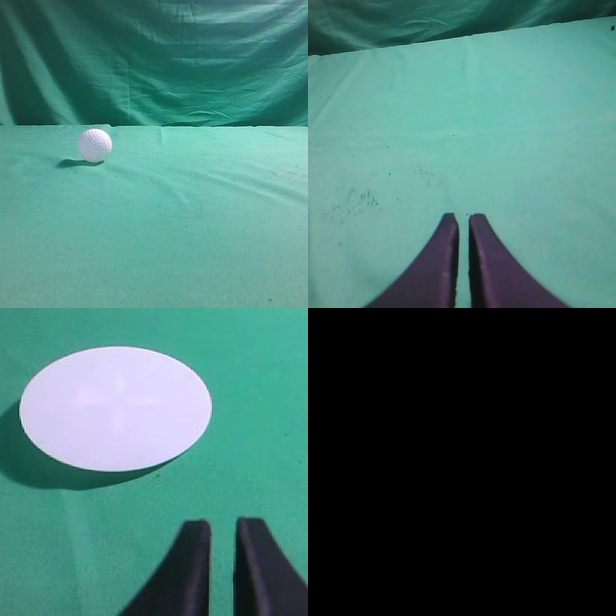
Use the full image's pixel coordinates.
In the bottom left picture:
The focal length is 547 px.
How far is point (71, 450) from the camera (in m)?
0.317
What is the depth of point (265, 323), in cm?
43.2
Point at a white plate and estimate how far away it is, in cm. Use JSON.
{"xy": [115, 409], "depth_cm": 34.8}
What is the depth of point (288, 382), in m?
0.370
